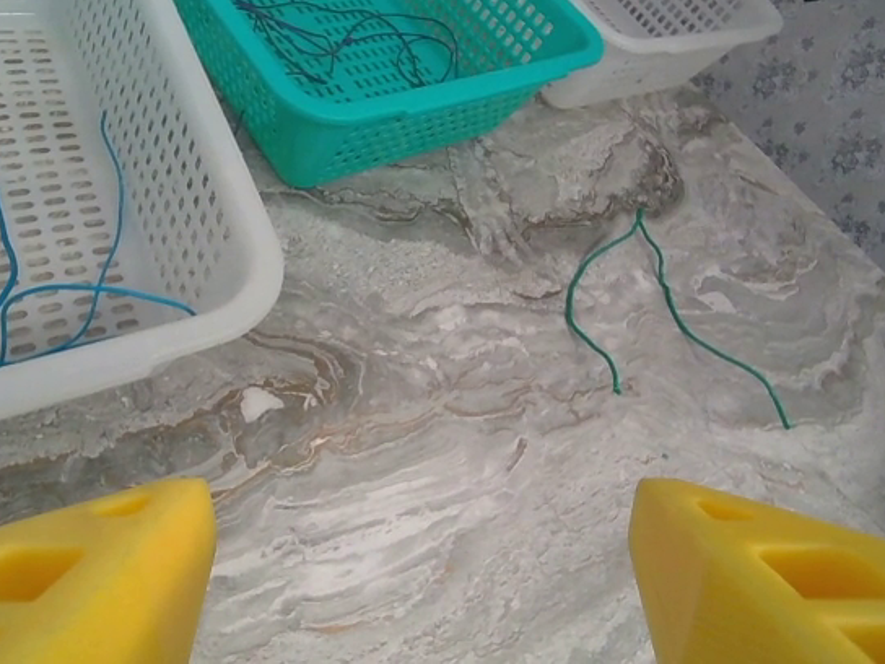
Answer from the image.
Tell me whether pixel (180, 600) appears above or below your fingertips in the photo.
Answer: below
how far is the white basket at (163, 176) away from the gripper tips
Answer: approx 10.8 in
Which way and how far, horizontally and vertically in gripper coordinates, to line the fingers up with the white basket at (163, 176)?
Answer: left: 5.1 in / down: 0.9 in
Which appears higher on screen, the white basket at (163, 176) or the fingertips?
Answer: the white basket at (163, 176)
